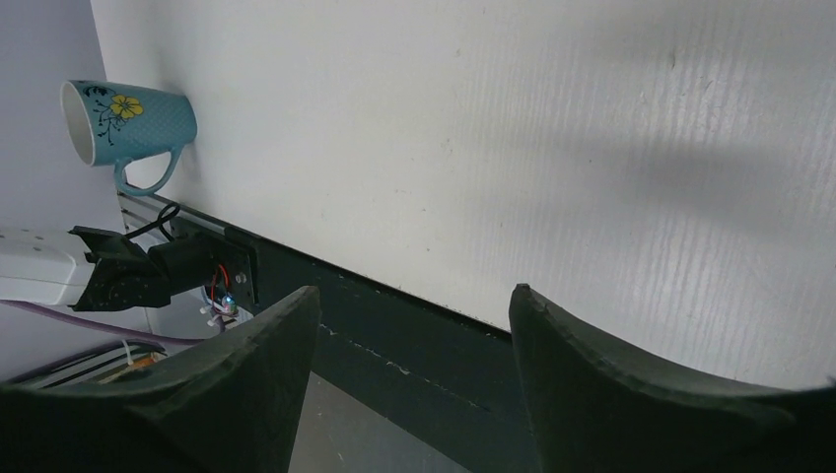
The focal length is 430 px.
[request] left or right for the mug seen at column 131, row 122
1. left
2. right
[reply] 1. left
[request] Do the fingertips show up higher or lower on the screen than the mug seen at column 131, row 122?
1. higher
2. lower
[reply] 2. lower
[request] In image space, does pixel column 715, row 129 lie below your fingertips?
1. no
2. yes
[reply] 1. no
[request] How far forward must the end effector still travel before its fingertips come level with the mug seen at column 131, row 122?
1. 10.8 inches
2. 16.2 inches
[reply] 1. 10.8 inches
